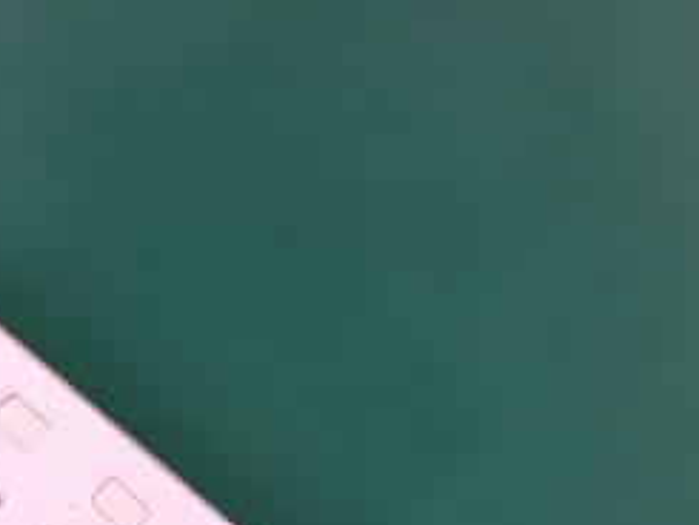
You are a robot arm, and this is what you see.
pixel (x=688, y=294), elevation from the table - 0.0cm
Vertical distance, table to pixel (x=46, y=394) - 2.3cm
